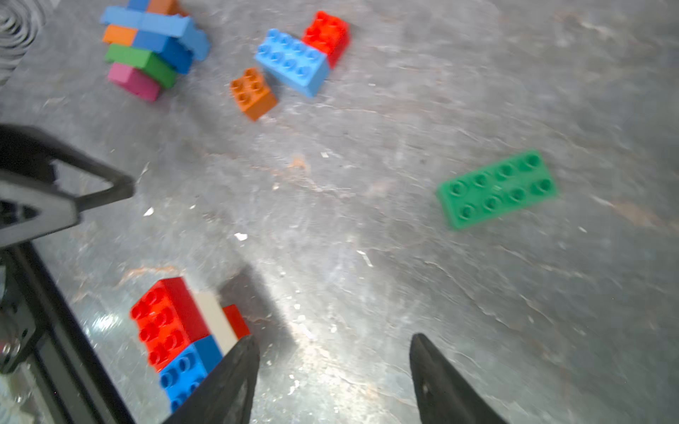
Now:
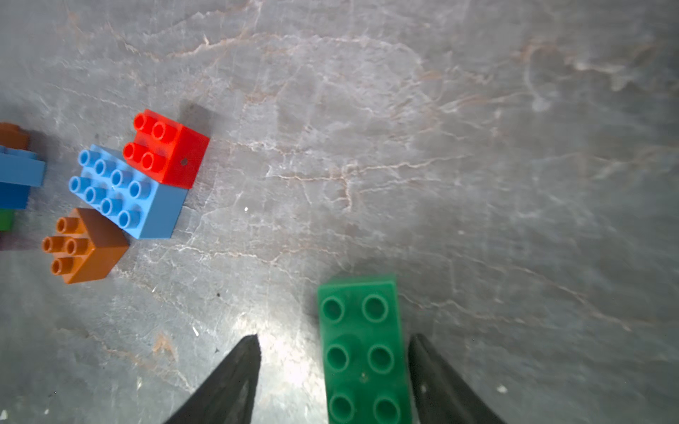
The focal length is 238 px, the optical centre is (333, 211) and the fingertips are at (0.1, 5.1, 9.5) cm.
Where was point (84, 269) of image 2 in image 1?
[255, 105]
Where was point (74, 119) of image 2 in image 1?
[239, 19]
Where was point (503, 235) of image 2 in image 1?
[532, 106]
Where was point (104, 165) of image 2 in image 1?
[287, 40]
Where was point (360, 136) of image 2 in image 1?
[455, 49]
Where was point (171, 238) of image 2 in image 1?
[314, 98]
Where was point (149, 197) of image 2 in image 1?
[317, 62]
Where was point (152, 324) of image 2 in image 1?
[291, 150]
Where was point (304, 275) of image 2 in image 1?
[407, 123]
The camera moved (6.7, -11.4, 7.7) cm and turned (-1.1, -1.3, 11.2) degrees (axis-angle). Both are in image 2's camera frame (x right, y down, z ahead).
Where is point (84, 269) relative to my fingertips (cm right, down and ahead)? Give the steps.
Same point in image 1: (255, 105)
Lens distortion: small
Without the rotation = (255, 105) rotated by (1.1, 1.3, -11.2) degrees = (241, 117)
Shift in x = 241 − 84 = 157 px
Pixels from centre = 241 − 333 = -92 px
Depth = (focal length × move right − pixels from centre × move ahead) / shift = (238 × 6.7 − (-92) × 7.7) / 157 = (1594.6 − (-708.4)) / 157 = 2303 / 157 = 14.7 cm
Right of the camera ≈ -15.4 cm
Down from the camera ≈ 3.4 cm
From the fingertips = (right, down, depth) − fingertips = (-15.4, 3.4, 14.7) − (0.1, 5.1, 9.5) = (-15.5, -1.7, 5.2) cm
Between the fingers? no
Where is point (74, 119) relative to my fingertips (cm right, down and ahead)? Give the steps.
Same point in image 1: (239, 19)
Lens distortion: small
Without the rotation = (239, 19) rotated by (1.1, 1.3, -11.2) degrees = (208, 35)
Shift in x = 208 − 74 = 134 px
Pixels from centre = 208 − 333 = -125 px
Depth = (focal length × move right − pixels from centre × move ahead) / shift = (238 × 6.7 − (-125) × 7.7) / 134 = (1594.6 − (-962.5)) / 134 = 2557.1 / 134 = 19.1 cm
Right of the camera ≈ -20.8 cm
Down from the camera ≈ -6.9 cm
From the fingertips = (right, down, depth) − fingertips = (-20.8, -6.9, 19.1) − (0.1, 5.1, 9.5) = (-20.9, -12.0, 9.6) cm
Between the fingers? no
